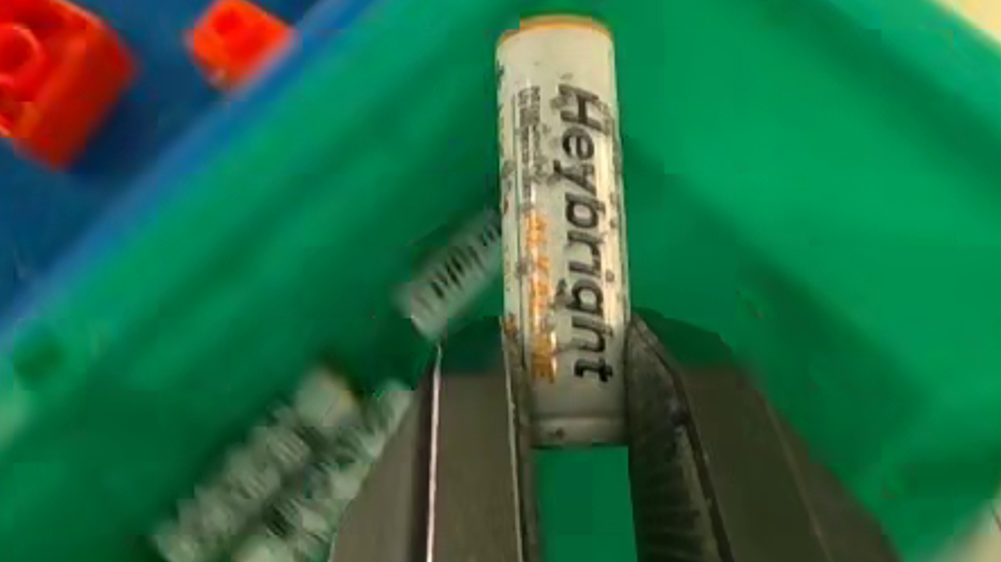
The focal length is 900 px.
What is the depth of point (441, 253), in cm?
17.3
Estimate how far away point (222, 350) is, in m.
0.145
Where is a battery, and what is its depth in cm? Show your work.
Position in the image: (563, 226)
Edge pixels: (503, 234), (623, 230)
Size in pixels = √((623 − 503)² + (234 − 230)²) = 120 px
Real size ≈ 1.4 cm
Distance = focal length × real size / size in pixels = 900 × 1.4 / 120 = 10.5 cm
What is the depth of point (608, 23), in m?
0.139
